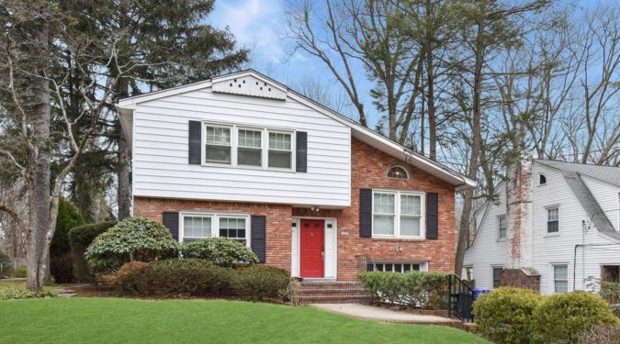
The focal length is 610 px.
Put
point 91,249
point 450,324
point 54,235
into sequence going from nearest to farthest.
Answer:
point 450,324
point 91,249
point 54,235

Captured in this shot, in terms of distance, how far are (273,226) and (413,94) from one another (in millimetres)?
12819

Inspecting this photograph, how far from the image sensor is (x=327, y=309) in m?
14.0

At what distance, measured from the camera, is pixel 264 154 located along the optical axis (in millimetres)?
18391

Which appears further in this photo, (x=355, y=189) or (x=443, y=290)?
(x=355, y=189)

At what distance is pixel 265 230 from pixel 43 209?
9165mm

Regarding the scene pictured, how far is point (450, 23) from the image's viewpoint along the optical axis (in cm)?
2466

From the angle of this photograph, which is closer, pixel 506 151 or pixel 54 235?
pixel 54 235

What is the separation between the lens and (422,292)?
50.3 ft

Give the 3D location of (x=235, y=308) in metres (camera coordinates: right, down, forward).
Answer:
(-1.46, 2.69, 12.02)

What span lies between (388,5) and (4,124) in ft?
55.3

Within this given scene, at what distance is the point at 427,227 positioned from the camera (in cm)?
2056

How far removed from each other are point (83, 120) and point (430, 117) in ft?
49.1

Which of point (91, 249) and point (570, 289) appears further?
point (570, 289)

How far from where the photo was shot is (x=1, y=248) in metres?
41.5

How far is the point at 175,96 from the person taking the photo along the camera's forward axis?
1759 cm

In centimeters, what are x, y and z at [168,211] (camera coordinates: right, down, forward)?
(-400, 112, 1730)

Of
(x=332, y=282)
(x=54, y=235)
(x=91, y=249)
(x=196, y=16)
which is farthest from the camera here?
(x=196, y=16)

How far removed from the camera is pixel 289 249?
18.5m

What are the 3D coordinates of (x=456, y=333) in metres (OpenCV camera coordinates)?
(2.64, 2.91, 11.00)

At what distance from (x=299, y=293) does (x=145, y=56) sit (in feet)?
45.1

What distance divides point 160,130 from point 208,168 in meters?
1.71

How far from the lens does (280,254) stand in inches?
723
